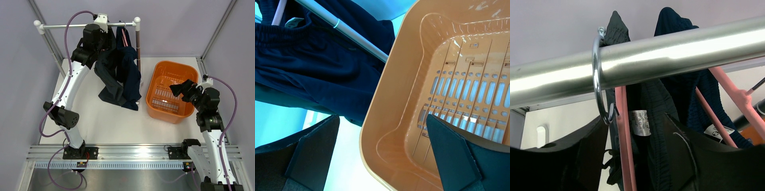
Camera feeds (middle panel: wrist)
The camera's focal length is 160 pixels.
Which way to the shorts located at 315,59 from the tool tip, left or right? Looks like left.
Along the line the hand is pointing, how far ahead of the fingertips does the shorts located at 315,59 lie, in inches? Approx. 8.5 in.
